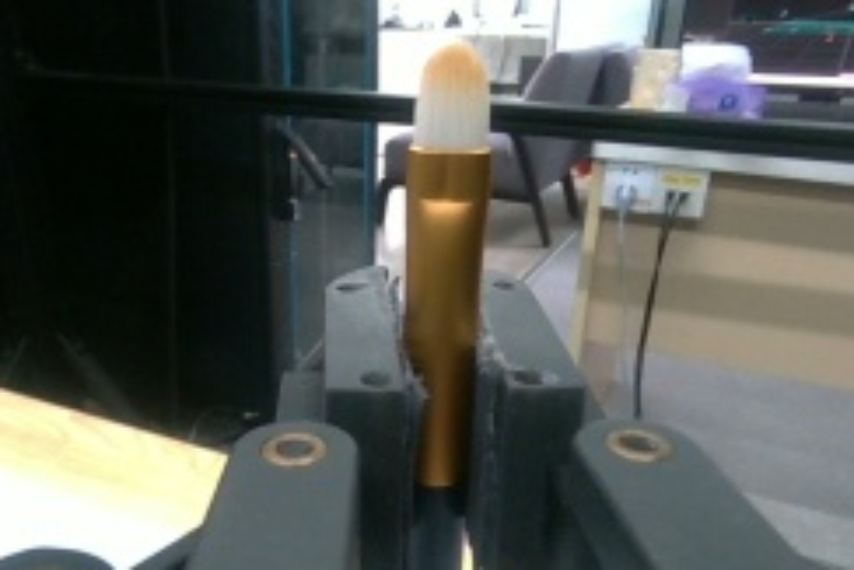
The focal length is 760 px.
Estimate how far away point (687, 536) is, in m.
0.063
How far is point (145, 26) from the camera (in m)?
1.242
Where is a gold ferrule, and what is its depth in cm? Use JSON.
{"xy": [446, 183], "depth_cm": 9.5}
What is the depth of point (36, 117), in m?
1.369
